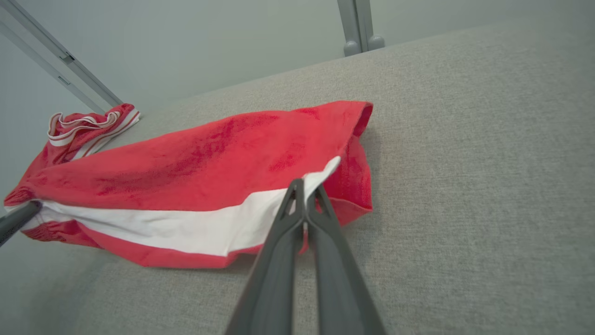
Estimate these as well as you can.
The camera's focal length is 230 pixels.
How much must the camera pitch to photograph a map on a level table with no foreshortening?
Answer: About 43°
